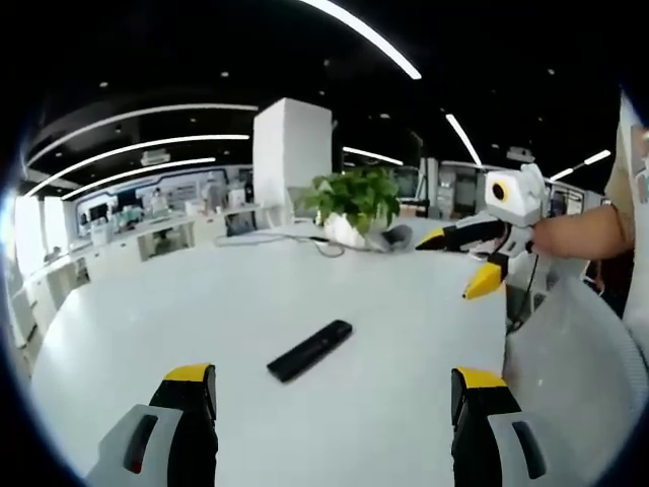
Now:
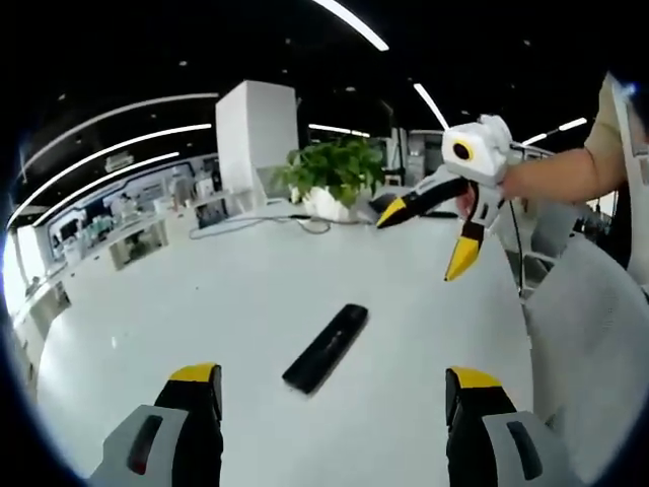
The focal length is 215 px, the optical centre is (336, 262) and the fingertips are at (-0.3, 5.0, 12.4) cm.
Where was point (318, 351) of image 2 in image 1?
[300, 352]
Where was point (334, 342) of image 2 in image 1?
[317, 347]
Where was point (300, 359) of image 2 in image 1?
[285, 356]
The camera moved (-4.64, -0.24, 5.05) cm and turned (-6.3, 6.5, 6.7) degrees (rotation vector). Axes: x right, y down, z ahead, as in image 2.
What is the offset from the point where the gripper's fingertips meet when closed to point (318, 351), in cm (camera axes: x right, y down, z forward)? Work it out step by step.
Same point in image 1: (300, 352)
Lens distortion: small
Without the rotation = (300, 352) rotated by (6.3, -6.5, -6.7) degrees = (286, 332)
Shift in x = 286 − 318 = -32 px
Pixels from centre = 286 − 336 = -50 px
Depth = (focal length × move right − pixels from centre × move ahead) / shift = (215 × (-4.64) − (-50) × 5.05) / (-32) = (-997.6 − (-252.5)) / (-32) = -745.1 / (-32) = 23.3 cm
Right of the camera ≈ -2.1 cm
Down from the camera ≈ 10.4 cm
Offset = (right, down, depth) − fingertips = (-2.1, 10.4, 23.3) − (-0.3, 5.0, 12.4) = (-1.8, 5.4, 10.9) cm
Between the fingers? no
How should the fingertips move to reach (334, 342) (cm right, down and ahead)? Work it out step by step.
Same point in image 1: (317, 347)
Lens distortion: small
Without the rotation = (317, 347) rotated by (6.3, -6.5, -6.7) degrees = (302, 325)
Shift in x = 302 − 334 = -32 px
Pixels from centre = 302 − 336 = -34 px
Depth = (focal length × move right − pixels from centre × move ahead) / shift = (215 × (-4.64) − (-34) × 5.05) / (-32) = (-997.6 − (-171.7)) / (-32) = -825.9 / (-32) = 25.8 cm
Right of the camera ≈ -0.3 cm
Down from the camera ≈ 10.1 cm
Offset = (right, down, depth) − fingertips = (-0.3, 10.1, 25.8) − (-0.3, 5.0, 12.4) = (0.0, 5.1, 13.4) cm
Between the fingers? no
